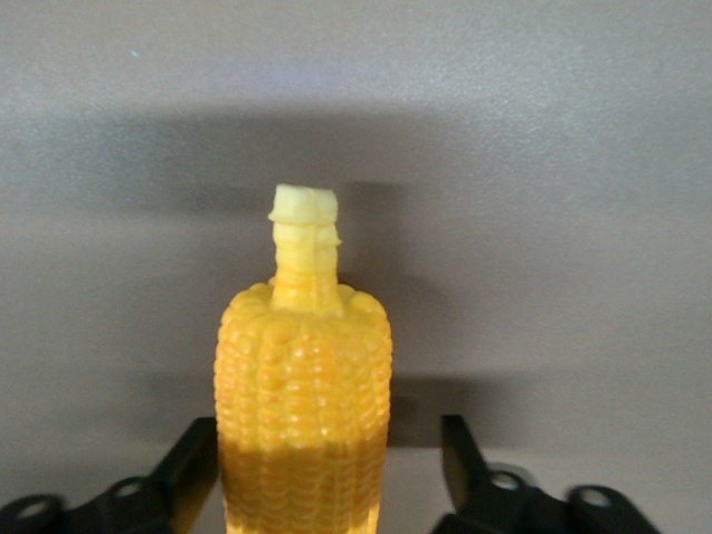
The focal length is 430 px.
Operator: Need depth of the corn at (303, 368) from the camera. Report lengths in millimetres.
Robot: 109 mm.
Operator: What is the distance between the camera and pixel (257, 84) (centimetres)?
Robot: 13 cm.
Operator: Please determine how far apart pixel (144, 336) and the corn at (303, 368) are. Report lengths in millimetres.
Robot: 80 mm.
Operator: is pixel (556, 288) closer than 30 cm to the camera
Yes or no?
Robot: Yes.
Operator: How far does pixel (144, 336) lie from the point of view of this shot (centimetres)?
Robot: 16 cm.
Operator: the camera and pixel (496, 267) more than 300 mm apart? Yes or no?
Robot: No.
